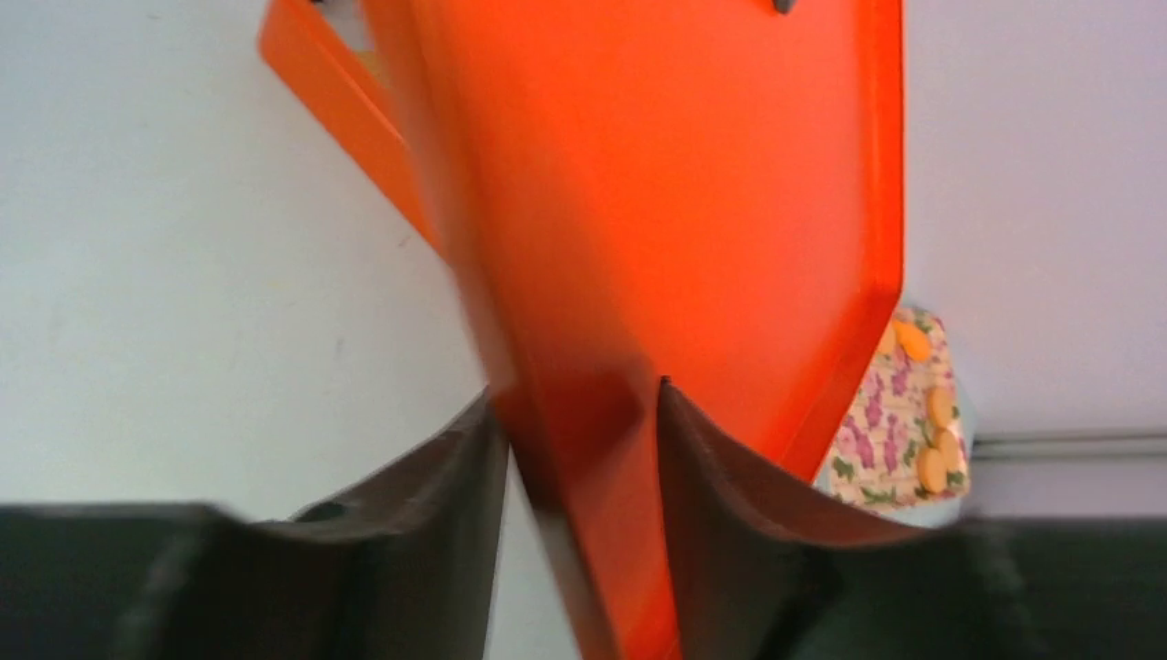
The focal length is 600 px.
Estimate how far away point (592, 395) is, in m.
0.134
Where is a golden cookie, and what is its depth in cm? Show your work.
Location: (929, 464)
Edges: (931, 447), (931, 492)
Size in pixels = 492 - 447 = 45 px
Physical size ~ 4.8 cm
Distance from the camera = focal length * physical size / size in pixels = 600 * 4.8 / 45 = 64.0 cm
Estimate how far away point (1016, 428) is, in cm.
75.9
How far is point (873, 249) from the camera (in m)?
0.333
